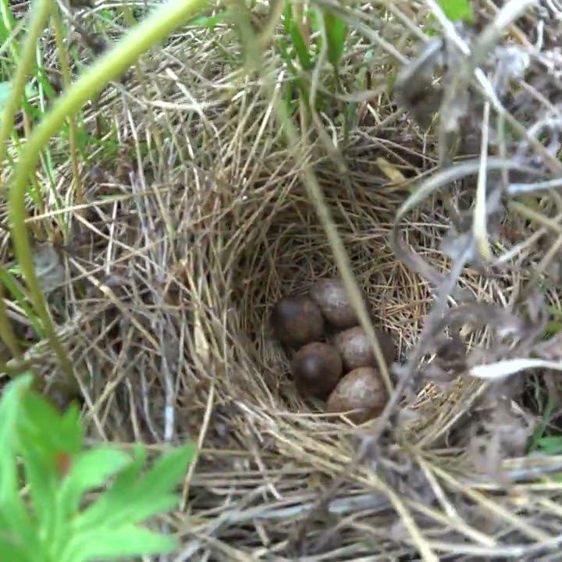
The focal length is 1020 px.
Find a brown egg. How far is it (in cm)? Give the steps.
Position in the image: (359, 395)
Opposite edges: (329, 411), (382, 382)
Apparent size = √((382 − 329)² + (411 − 382)²) = 60 px
True size ≈ 1.8 cm
Depth = focal length × true size / apparent size = 1020 × 1.8 / 60 = 30.6 cm
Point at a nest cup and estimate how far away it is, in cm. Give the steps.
Position in the image: (304, 264)
Opposite edges: (232, 390), (385, 190)
Apparent size = √((385 − 232)² + (390 − 190)²) = 252 px
True size ≈ 8.0 cm
Depth = focal length × true size / apparent size = 1020 × 8.0 / 252 = 32.4 cm
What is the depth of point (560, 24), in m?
0.239
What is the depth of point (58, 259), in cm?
26.0
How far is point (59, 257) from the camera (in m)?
0.260
